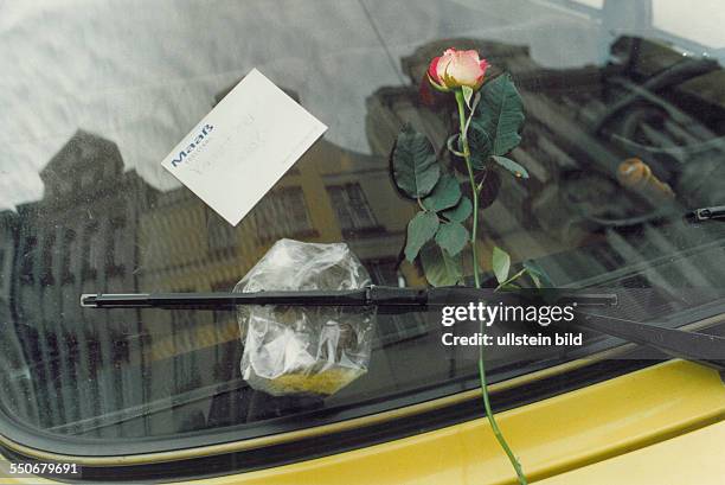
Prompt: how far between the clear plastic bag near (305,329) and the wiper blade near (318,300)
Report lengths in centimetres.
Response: Approx. 2.3 cm.

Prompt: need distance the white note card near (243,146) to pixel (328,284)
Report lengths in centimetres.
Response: Approx. 14.4 cm.

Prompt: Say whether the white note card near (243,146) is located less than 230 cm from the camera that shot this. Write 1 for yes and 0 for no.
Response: 1

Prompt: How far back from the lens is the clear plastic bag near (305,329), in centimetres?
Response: Approx. 90.7 cm.

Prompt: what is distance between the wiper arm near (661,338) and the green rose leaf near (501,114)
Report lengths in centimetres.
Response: Approx. 20.7 cm.

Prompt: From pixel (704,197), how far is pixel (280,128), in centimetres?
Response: Approx. 36.2 cm.

